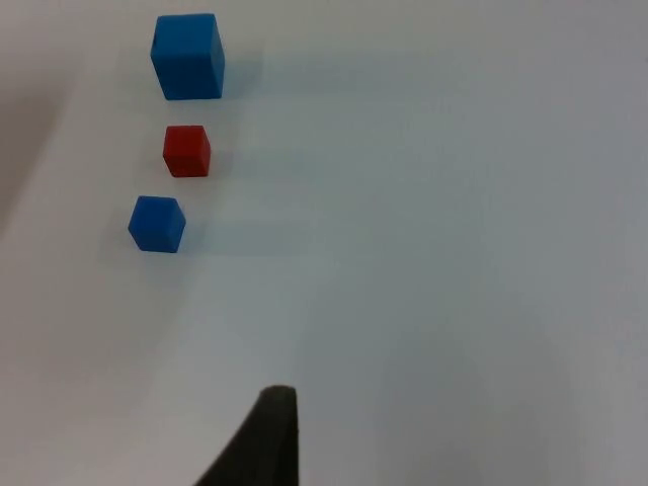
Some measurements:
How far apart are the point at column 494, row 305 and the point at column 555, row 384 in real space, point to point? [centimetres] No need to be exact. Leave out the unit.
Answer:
6
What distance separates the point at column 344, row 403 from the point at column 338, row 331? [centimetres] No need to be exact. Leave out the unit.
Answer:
5
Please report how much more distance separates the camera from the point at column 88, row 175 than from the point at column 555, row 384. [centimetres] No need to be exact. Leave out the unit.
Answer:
11
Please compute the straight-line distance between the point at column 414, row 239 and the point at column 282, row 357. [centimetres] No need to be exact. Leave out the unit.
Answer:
13
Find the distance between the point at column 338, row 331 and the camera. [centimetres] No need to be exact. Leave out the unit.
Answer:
42
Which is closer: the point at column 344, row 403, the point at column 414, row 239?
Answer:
point at column 344, row 403
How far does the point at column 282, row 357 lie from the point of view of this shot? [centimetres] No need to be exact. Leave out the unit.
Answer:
41
